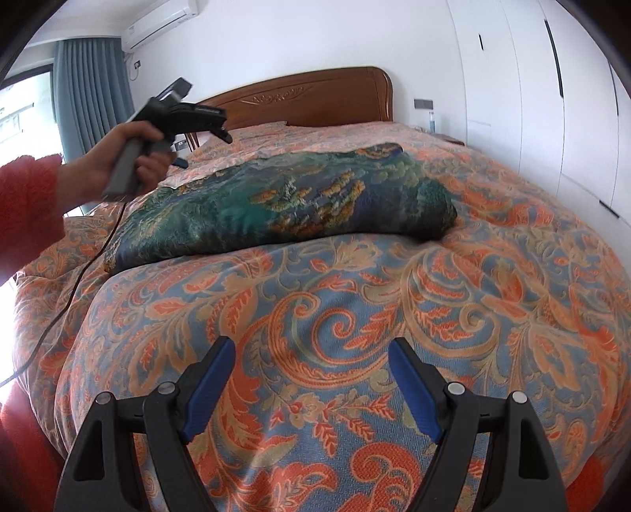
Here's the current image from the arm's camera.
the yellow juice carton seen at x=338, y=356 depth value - not in this picture
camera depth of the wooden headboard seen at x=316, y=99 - 1524 millimetres
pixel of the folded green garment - x=284, y=209
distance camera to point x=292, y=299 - 187 millimetres
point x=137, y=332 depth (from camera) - 165 millimetres
